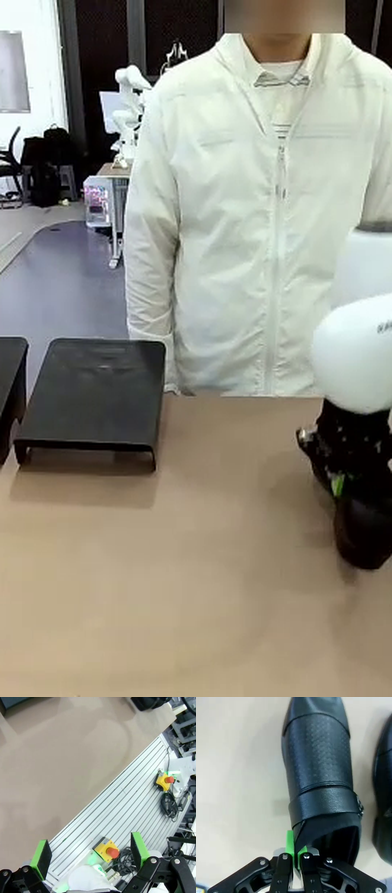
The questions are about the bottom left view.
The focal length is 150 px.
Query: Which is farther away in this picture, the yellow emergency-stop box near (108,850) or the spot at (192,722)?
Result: The spot at (192,722).
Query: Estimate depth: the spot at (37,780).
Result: Around 38.0 cm.
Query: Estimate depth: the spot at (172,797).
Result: Around 84.5 cm.
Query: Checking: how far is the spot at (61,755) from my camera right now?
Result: Around 41.5 cm.
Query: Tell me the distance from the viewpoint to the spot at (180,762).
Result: Around 78.2 cm.
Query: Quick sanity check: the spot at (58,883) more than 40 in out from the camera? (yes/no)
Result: No.
